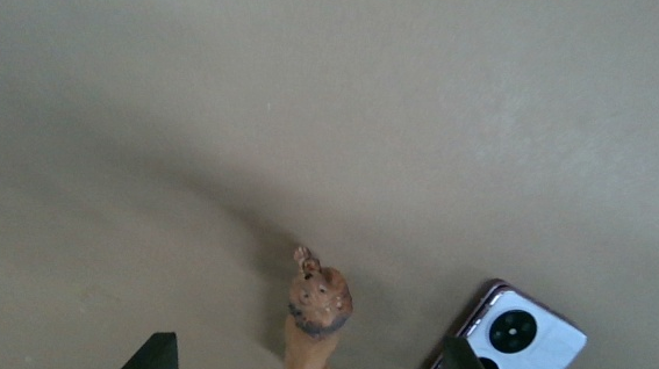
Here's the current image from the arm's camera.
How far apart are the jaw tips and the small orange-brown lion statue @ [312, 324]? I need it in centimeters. about 5.2 centimeters
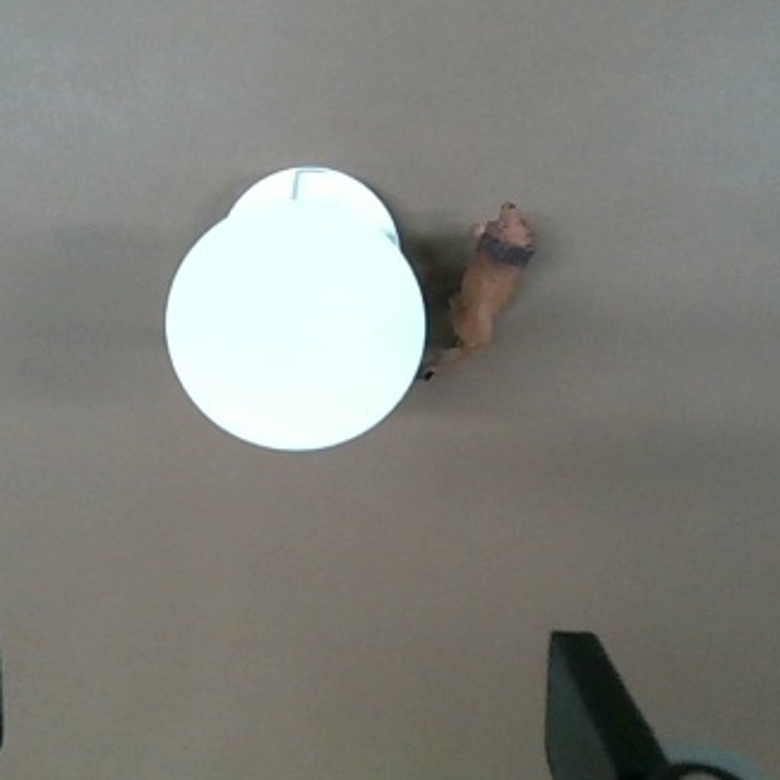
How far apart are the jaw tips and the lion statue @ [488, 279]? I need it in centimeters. about 43.3 centimeters
